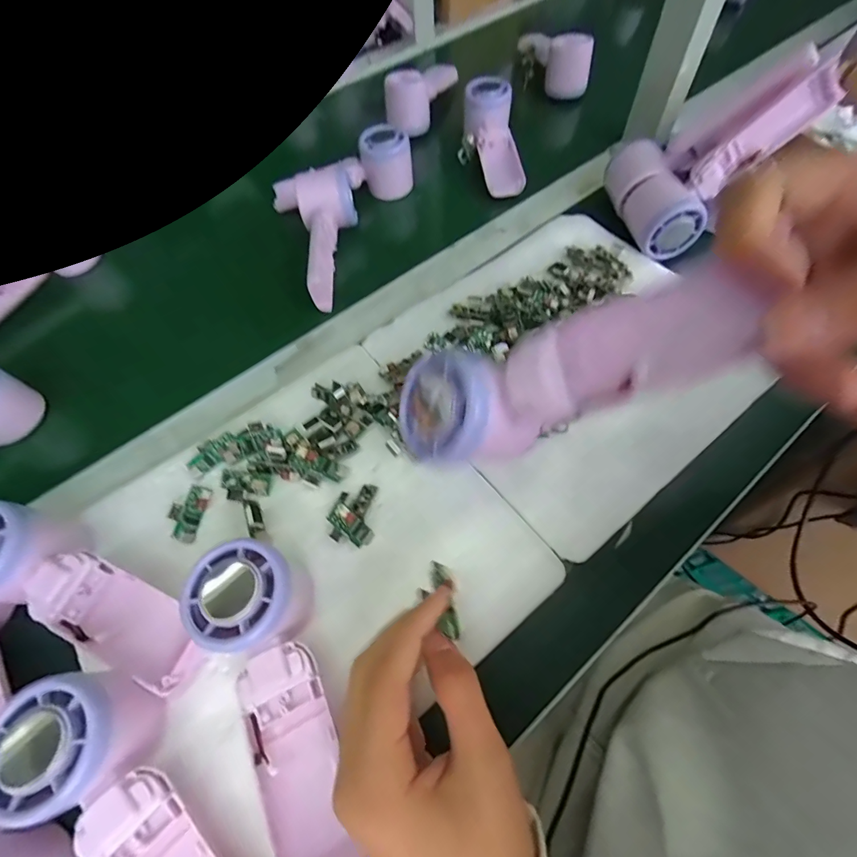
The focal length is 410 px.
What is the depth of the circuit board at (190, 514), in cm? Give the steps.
Opposite edges: (199, 485), (177, 541)
Physical size ≈ 4.2 cm
Size in pixels = √((199 - 177)² + (541 - 485)²) = 60 px
Depth = focal length · physical size / size in pixels = 410 · 4.2 / 60 = 28.7 cm
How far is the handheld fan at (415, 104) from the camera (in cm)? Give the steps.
Opposite edges: (383, 82), (457, 82)
Physical size ≈ 9.5 cm
Size in pixels = 457 - 383 = 74 px
Depth = focal length · physical size / size in pixels = 410 · 9.5 / 74 = 52.6 cm
